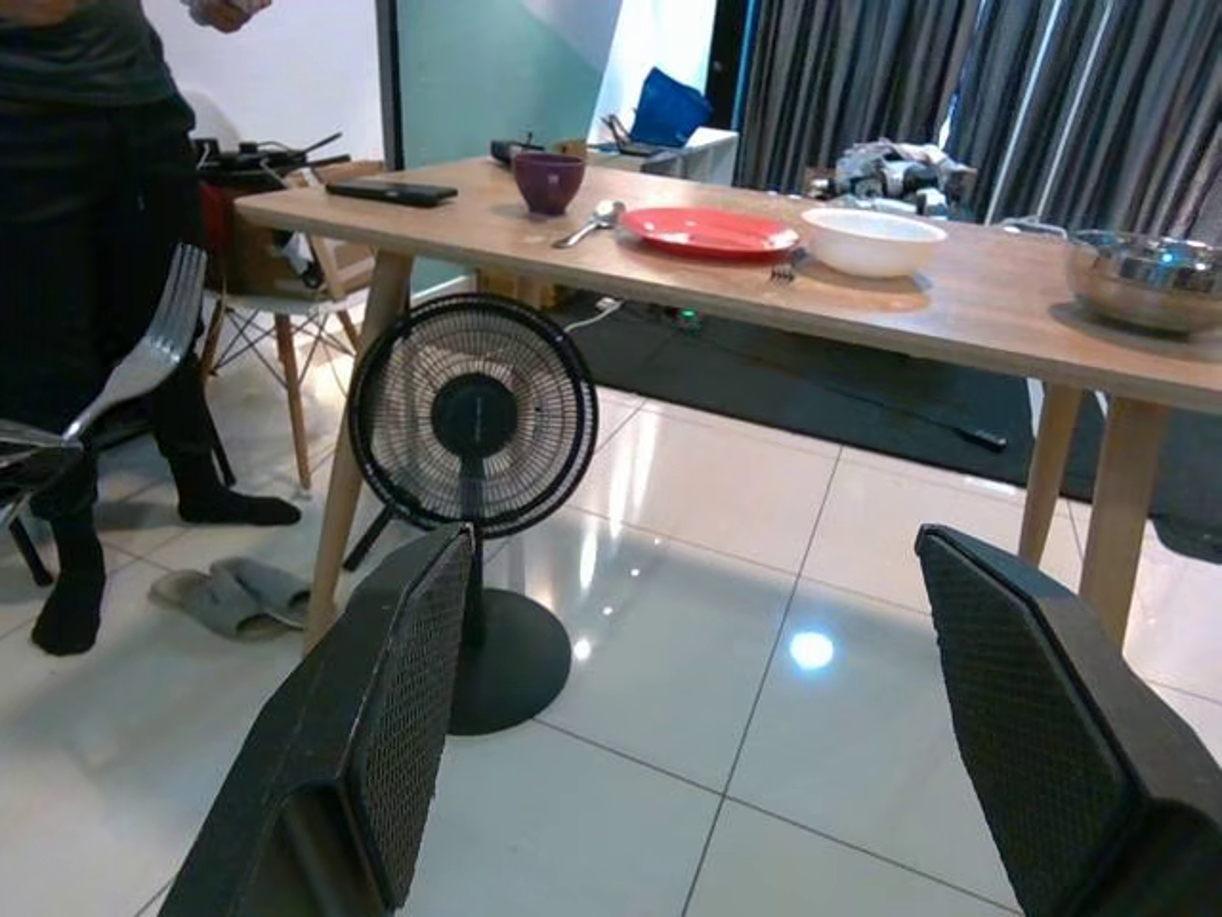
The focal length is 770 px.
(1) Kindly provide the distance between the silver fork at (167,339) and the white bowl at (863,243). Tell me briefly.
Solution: Around 100 centimetres.
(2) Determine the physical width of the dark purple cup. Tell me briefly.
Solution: Around 8 centimetres, I'd say.
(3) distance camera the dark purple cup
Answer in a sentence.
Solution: It's 93 centimetres away.
